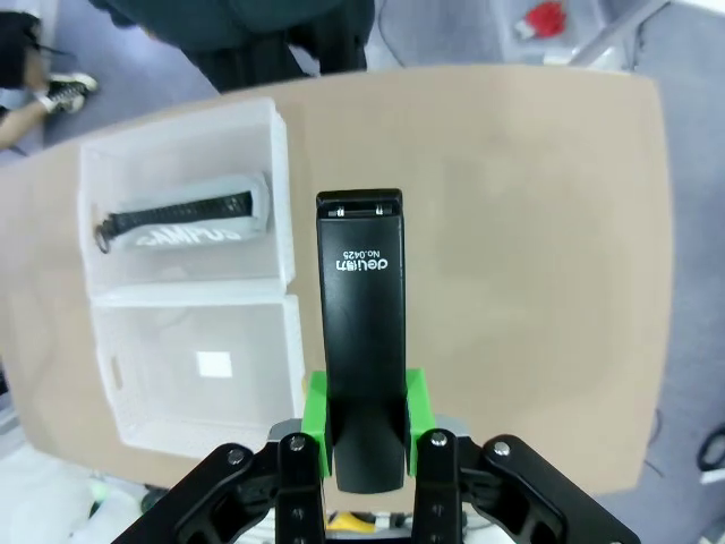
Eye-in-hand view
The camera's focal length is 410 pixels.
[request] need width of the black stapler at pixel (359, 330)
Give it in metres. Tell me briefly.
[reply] Somewhere near 0.024m.
